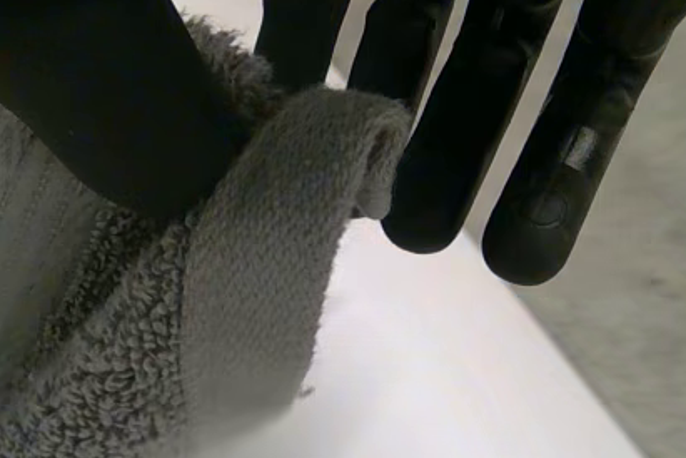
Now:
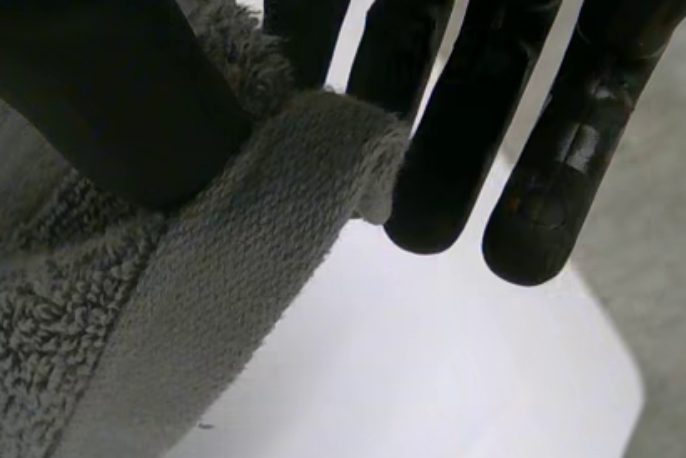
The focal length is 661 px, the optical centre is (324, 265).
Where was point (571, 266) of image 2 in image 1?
[611, 422]
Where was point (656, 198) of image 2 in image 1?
out of view
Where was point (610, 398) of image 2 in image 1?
out of view
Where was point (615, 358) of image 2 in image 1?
out of view
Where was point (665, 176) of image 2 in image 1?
out of view
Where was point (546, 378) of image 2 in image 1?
out of view
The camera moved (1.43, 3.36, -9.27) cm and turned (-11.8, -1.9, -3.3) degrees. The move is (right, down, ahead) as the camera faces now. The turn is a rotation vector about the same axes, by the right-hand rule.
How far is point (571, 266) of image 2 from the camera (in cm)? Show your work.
In image 1: (611, 422)
Lens distortion: small
Without the rotation = (611, 422) rotated by (11.8, 1.9, 3.3) degrees = (623, 301)
Disparity in x = 623 - 571 = 52 px
Pixels from centre = 623 - 324 = 299 px
Depth = (focal length * move right - pixels from centre * move ahead) / disparity = (661 * 1.43 - 299 * (-9.27)) / 52 = (945.23 - (-2771.73)) / 52 = 3716.96 / 52 = 71.5 cm
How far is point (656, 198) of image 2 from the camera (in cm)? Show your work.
In image 1: out of view, so can't triangulate
Estimated depth ~ 64.7 cm
